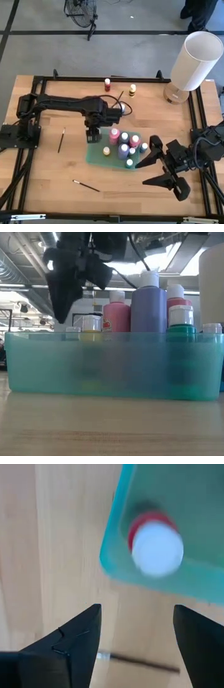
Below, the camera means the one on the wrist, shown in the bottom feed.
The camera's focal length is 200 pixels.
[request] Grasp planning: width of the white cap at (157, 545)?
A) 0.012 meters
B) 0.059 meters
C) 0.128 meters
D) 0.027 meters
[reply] D)
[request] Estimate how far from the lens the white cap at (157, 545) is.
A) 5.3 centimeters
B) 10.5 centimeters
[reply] B)
